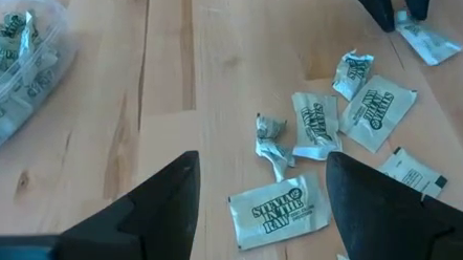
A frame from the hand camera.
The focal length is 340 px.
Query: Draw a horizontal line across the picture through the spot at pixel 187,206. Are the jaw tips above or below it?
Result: above
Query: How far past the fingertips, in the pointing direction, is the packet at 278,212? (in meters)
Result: 0.077 m
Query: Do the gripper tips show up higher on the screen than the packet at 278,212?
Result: yes
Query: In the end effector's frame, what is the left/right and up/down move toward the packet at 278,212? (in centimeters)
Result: right by 1.7 cm / down by 7.6 cm
